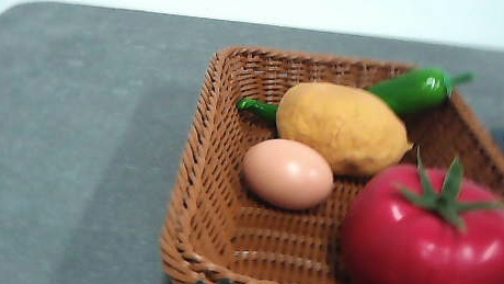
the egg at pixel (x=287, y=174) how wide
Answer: 0.058 metres.
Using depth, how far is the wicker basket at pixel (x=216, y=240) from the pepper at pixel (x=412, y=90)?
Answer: 0.208 metres.
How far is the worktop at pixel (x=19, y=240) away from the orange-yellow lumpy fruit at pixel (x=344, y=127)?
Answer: 0.217 metres.
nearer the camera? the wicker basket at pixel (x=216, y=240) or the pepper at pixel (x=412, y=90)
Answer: The wicker basket.
